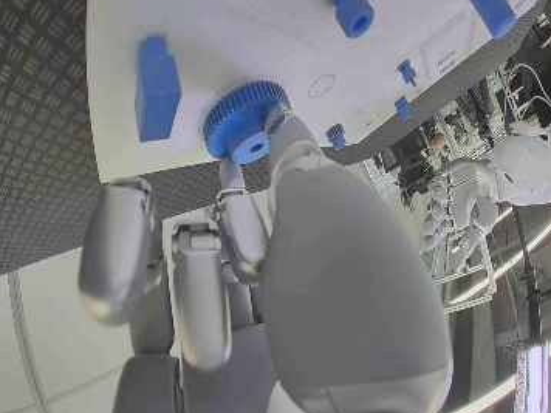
Question: A time-of-flight sensor at the camera times light round trips. Which gives the longer round trip: the gear or the blue block at (x=158, y=87)?
Answer: the gear

Question: If a box is put right beside the blue block at (x=158, y=87) on its right-hand side in the picture, is it horizontally closer to the gear than the blue block at (x=158, y=87) is?
Answer: yes

Question: If this photo were flipped top-to-bottom, which side of the gear would the blue block at (x=158, y=87) be on: left or right?
Answer: left

Question: For a time-of-flight sensor at the lens, would the blue block at (x=158, y=87) or the gear return its echo earlier? Answer the gear or the blue block at (x=158, y=87).
Answer: the blue block

